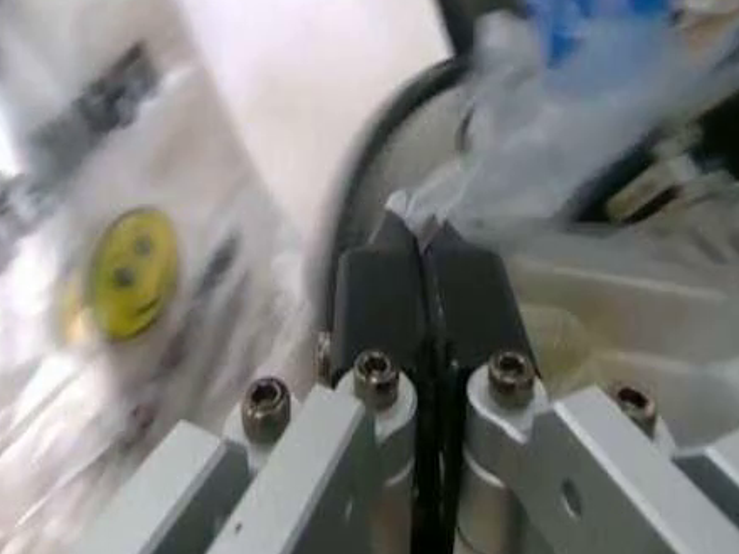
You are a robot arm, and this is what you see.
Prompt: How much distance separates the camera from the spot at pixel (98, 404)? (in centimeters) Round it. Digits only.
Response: 38

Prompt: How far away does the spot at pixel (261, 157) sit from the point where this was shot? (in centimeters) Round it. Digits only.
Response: 56

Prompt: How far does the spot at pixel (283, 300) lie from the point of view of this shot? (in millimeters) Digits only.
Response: 524

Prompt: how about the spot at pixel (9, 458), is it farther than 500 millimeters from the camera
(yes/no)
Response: no

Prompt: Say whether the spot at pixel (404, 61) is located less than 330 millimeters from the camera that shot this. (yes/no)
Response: no

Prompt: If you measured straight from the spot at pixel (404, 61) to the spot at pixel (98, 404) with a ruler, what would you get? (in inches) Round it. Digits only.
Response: 20

